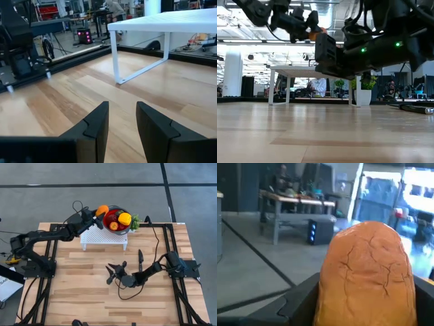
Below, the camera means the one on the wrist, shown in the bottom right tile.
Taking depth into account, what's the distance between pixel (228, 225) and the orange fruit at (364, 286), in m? Estimated: 4.169 m.
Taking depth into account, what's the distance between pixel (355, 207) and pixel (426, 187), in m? Estimated: 1.830 m.
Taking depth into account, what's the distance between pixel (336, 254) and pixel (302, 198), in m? Estimated: 3.360 m.
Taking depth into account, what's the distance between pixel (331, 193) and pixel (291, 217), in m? Estimated: 1.241 m.
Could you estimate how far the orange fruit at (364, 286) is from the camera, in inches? Maybe 2.9 in.
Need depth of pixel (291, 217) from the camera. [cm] The camera is 327.5 cm from pixel (291, 217).
